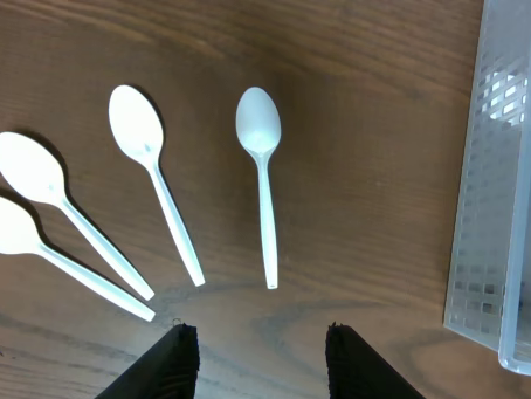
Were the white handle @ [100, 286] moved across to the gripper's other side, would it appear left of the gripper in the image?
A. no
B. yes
A.
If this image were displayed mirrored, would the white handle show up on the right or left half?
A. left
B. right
B.
